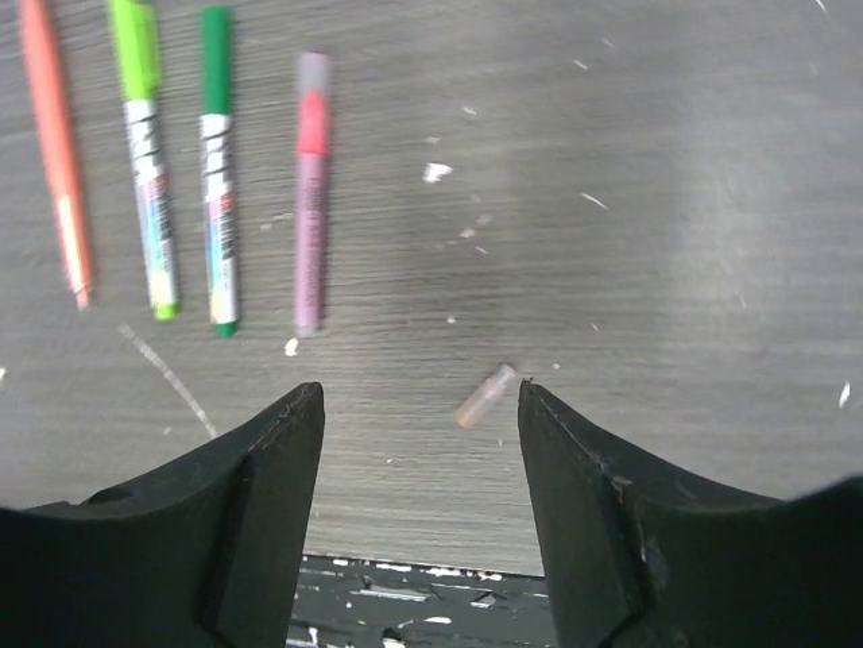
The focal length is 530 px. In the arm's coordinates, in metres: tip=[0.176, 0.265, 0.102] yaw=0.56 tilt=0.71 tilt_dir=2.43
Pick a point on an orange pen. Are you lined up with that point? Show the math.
Orange pen: pixel (37, 33)
Going straight down, the gripper lands at: (469, 330)
Offset right in the image ≈ -0.195 m
Offset up in the image ≈ 0.129 m
Image right, in the arm's axes = (cos(yaw), sin(yaw)) = (cos(0.56), sin(0.56)) = (0.847, 0.531)
Image up, in the arm's axes = (-sin(yaw), cos(yaw)) = (-0.531, 0.847)
Move = offset right × image right + offset up × image up = -0.195 × (0.847, 0.531) + 0.129 × (-0.531, 0.847) = (-0.234, 0.006) m
Goal = tip + move = (0.176, 0.265) + (-0.234, 0.006) = (-0.058, 0.271) m
Distance to move = √((-0.234)² + 0.006²) = 0.234 m
Lined up (within 0.02 m)? 0.234 ≥ 0.02, so no
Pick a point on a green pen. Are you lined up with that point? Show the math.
Green pen: pixel (217, 188)
Going straight down, the gripper lands at: (469, 330)
Offset right in the image ≈ -0.111 m
Offset up in the image ≈ 0.062 m
Image right, in the arm's axes = (cos(yaw), sin(yaw)) = (cos(0.56), sin(0.56)) = (0.847, 0.531)
Image up, in the arm's axes = (-sin(yaw), cos(yaw)) = (-0.531, 0.847)
Move = offset right × image right + offset up × image up = -0.111 × (0.847, 0.531) + 0.062 × (-0.531, 0.847) = (-0.127, -0.006) m
Goal = tip + move = (0.176, 0.265) + (-0.127, -0.006) = (0.049, 0.259) m
Distance to move = √((-0.127)² + (-0.006)²) = 0.127 m
Lined up (within 0.02 m)? 0.127 ≥ 0.02, so no
